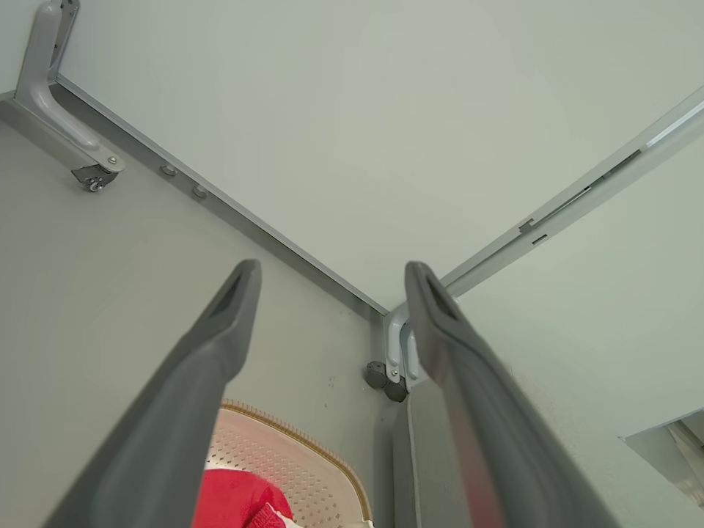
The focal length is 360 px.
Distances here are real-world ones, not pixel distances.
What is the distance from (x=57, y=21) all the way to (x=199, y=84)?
0.233m

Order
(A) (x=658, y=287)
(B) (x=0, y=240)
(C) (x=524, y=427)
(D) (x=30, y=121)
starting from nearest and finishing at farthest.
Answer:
(C) (x=524, y=427)
(B) (x=0, y=240)
(D) (x=30, y=121)
(A) (x=658, y=287)

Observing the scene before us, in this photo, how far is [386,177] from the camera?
756 millimetres

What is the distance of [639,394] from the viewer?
1.148 metres

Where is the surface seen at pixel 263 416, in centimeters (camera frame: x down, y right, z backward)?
(19.4, -11.2, -45.2)

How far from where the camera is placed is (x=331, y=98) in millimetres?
662

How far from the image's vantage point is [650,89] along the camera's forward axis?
0.647 metres

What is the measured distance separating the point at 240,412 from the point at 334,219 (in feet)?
1.594

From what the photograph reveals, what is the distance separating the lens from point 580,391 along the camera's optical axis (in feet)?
3.776

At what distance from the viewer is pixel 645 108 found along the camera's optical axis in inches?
26.31

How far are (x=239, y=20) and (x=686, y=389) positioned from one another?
60.77 inches

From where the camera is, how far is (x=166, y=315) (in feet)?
1.972

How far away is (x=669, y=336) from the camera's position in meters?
0.999

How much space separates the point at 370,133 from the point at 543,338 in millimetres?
740

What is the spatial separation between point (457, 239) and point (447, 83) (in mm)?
341

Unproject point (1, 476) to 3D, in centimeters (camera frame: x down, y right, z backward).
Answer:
(23.5, -38.3, -35.0)

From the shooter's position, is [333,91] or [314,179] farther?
[314,179]

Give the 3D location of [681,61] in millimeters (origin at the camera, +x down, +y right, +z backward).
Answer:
(-348, 567, -617)

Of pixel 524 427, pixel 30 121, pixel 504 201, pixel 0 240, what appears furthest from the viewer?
pixel 504 201

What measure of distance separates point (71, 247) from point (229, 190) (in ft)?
1.087

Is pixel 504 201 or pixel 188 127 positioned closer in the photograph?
pixel 188 127

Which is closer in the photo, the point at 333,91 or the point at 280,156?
the point at 333,91

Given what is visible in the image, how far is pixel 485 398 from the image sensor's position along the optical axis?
0.070 m
